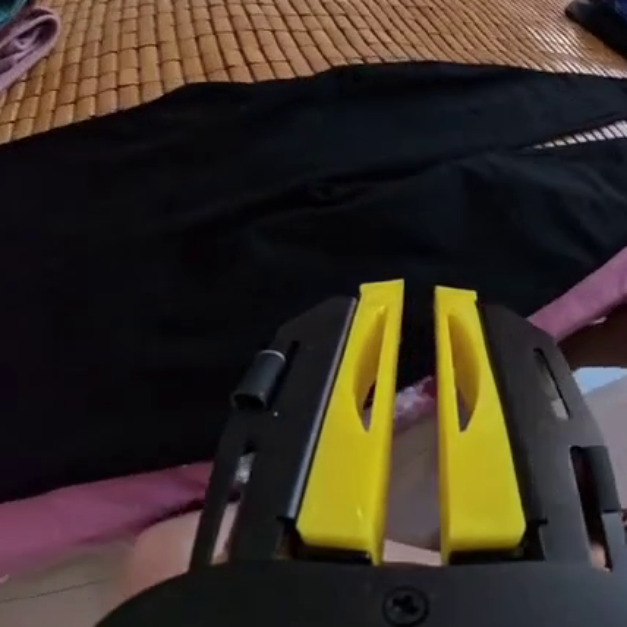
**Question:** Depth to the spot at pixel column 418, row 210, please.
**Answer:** About 36.4 cm.

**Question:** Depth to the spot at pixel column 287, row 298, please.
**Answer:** About 31.7 cm.

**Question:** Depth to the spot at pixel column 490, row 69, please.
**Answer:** About 50.7 cm.

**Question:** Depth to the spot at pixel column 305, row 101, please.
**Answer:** About 41.6 cm.

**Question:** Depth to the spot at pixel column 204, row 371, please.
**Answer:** About 30.1 cm.

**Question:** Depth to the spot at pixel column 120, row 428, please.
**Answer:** About 28.3 cm.

